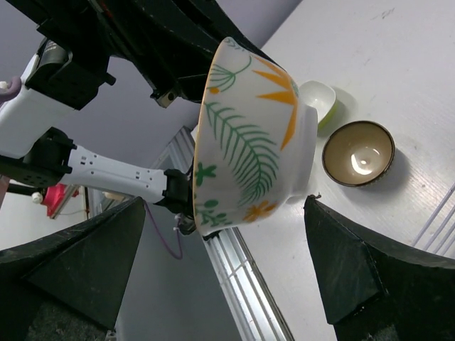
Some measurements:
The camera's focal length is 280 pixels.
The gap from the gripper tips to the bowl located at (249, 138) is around 1.7in.
